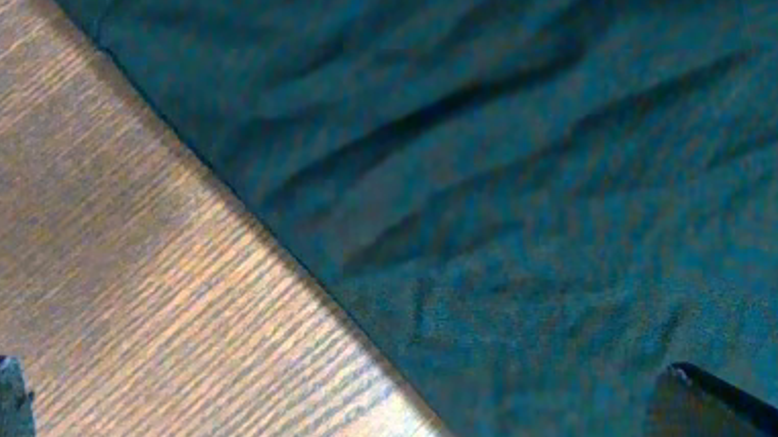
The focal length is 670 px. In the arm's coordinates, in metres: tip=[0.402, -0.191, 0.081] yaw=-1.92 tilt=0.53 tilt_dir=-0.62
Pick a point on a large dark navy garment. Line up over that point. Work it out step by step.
Large dark navy garment: pixel (558, 35)
Going straight down, the gripper lands at: (286, 304)
Error right in the picture ≈ 0.084 m
Error up in the picture ≈ 0.082 m
Picture right, in the arm's axes = (cos(yaw), sin(yaw)) = (cos(-1.92), sin(-1.92)) = (-0.342, -0.940)
Picture up, in the arm's axes = (-sin(yaw), cos(yaw)) = (0.940, -0.342)
Move = error right × picture right + error up × picture up = 0.084 × (-0.342, -0.940) + 0.082 × (0.940, -0.342) = (0.048, -0.107) m
Target = tip + move = (0.402, -0.191) + (0.048, -0.107) = (0.450, -0.298) m
Length of the move = √(0.048² + (-0.107)²) = 0.117 m
Lined up before moving (within 0.02 m)? 0.117 ≥ 0.02, so no
